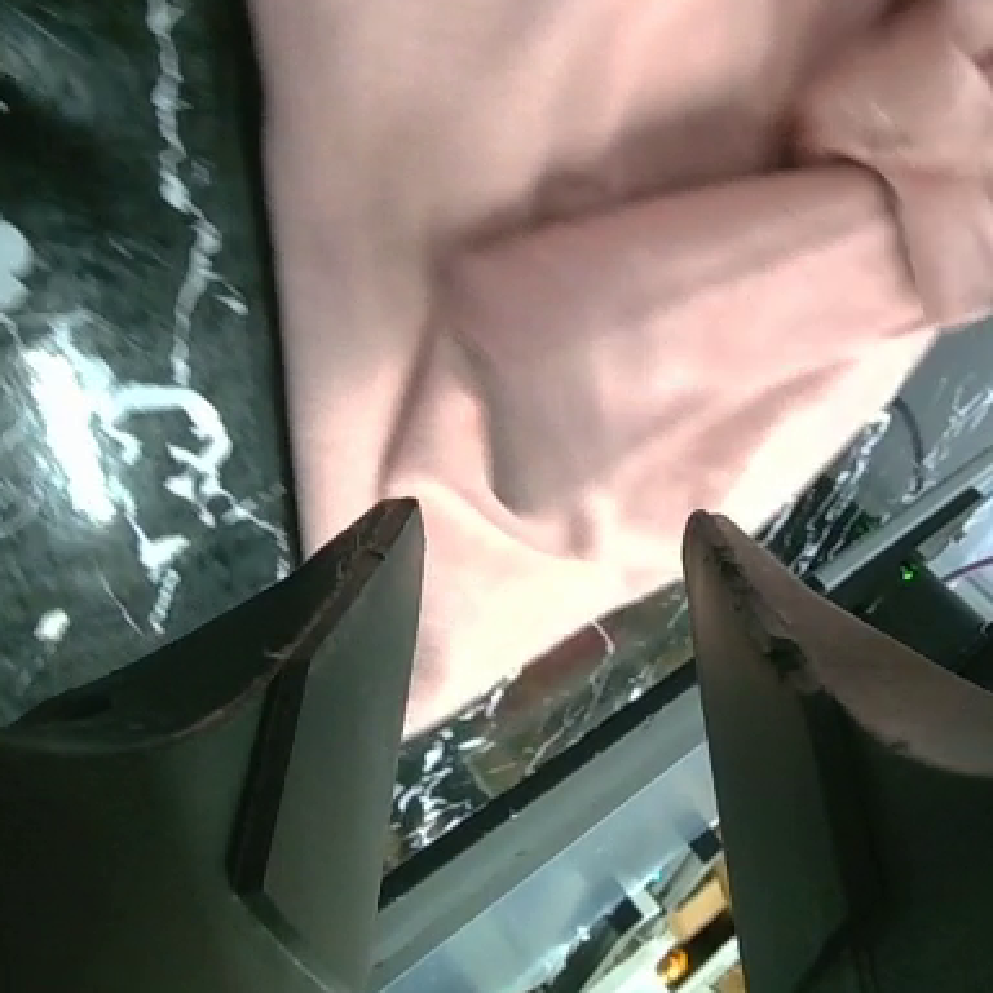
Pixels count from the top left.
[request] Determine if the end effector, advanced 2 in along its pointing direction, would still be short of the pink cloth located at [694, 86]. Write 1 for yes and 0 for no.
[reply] 1
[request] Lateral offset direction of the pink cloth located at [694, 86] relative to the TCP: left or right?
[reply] Right.
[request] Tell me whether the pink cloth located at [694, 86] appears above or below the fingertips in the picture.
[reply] Above.
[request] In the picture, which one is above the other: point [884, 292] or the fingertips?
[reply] Point [884, 292].
